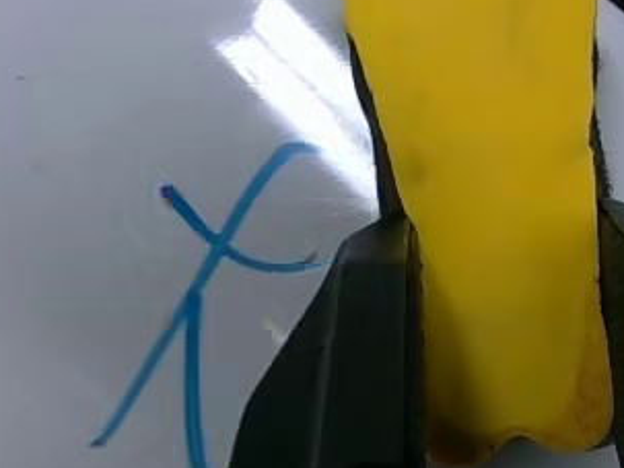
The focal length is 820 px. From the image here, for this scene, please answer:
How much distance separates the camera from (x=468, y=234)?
3.80 inches

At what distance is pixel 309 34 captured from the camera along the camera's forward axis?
14.4 cm

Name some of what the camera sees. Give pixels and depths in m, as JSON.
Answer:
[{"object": "eraser", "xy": [484, 207], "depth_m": 0.097}, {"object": "blue crossed curve", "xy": [192, 341], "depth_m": 0.136}]

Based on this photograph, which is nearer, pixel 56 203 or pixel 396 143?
pixel 396 143

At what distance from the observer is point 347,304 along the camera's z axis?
0.252 feet

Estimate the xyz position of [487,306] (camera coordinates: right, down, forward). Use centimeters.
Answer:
(2.1, 0.9, 9.6)

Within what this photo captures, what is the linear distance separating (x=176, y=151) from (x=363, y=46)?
0.05 metres

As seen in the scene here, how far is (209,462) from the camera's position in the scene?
13.0 centimetres

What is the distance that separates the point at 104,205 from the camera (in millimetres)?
144

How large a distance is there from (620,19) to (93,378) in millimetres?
109

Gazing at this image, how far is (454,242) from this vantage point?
97 mm

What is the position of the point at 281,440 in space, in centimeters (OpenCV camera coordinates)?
(-0.2, 1.6, 6.8)

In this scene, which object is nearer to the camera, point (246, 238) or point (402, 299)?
point (402, 299)

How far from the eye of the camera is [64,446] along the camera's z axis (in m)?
0.14

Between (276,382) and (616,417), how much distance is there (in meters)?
0.04

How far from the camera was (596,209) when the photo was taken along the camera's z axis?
0.316ft

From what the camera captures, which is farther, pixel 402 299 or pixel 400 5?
pixel 400 5

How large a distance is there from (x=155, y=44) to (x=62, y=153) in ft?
0.08
